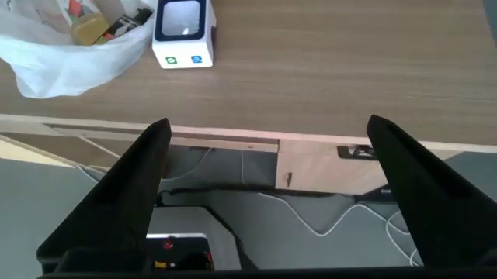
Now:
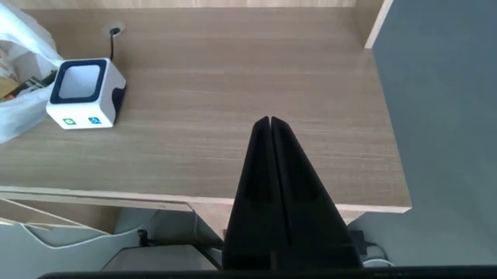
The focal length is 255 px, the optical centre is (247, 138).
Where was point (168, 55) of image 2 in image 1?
out of view
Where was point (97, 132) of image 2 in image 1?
[196, 71]
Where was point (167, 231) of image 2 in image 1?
[215, 176]
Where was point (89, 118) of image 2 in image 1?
[192, 57]
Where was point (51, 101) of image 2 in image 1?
[156, 39]
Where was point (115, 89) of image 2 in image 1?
[212, 27]
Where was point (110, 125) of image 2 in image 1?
[211, 64]
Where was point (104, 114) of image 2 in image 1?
[208, 52]
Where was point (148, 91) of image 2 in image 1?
[239, 31]
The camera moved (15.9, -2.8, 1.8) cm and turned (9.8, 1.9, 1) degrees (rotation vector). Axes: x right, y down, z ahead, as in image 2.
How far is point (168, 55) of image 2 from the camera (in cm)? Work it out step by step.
Same point in image 1: out of view, so can't triangulate
Depth ~ 55.4 cm
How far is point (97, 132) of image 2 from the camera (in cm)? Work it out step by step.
Same point in image 1: (196, 71)
Lens distortion: small
With the camera's turn undone = (196, 71) rotated by (-9.8, -1.9, -1) degrees = (188, 117)
Disparity in x = 188 - 97 = 91 px
Pixels from centre = 188 - 247 = -59 px
Depth = (focal length * move right - pixels from centre * move ahead) / disparity = (255 * 15.9 - (-59) * 1.8) / 91 = (4054.5 - (-106.2)) / 91 = 4160.7 / 91 = 45.7 cm
